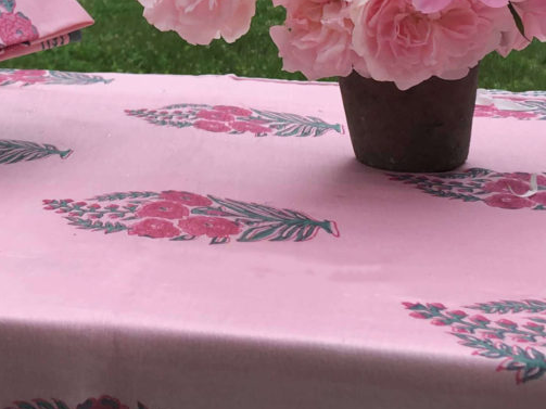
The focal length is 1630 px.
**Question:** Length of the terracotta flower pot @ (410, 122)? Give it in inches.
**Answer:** 3.5 inches

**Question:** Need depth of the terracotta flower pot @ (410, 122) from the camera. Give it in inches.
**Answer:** 44.6 inches

